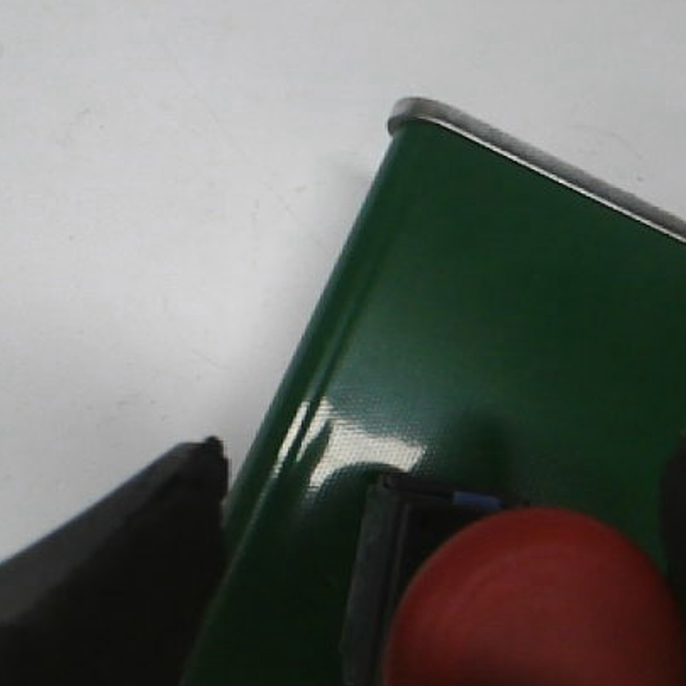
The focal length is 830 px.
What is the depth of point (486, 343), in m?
0.182
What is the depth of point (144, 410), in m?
0.231
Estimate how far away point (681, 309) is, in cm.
19.4
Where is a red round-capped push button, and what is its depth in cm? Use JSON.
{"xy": [537, 637], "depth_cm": 9.5}
